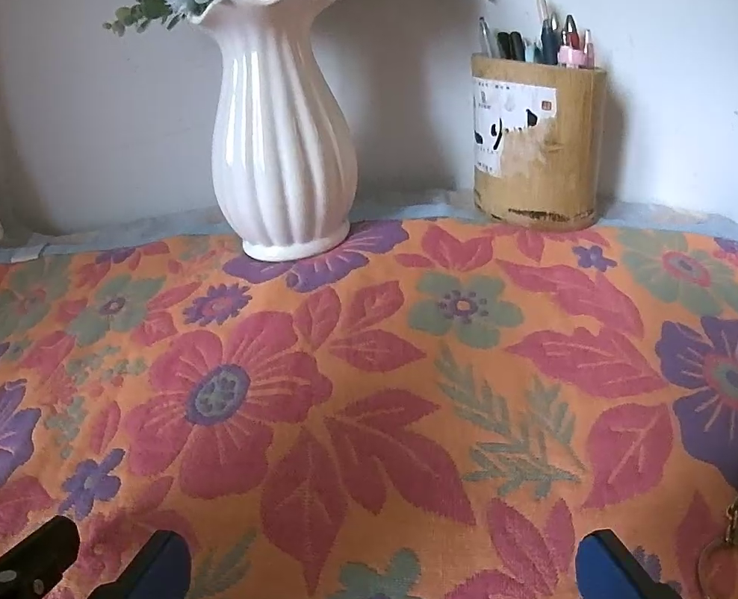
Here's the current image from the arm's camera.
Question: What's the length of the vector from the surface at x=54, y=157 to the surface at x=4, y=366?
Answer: 10.1 inches

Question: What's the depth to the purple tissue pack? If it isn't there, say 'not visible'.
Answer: not visible

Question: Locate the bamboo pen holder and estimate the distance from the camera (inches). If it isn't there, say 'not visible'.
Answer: x=540, y=142, 10.8 inches

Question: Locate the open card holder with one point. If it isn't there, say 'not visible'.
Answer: not visible

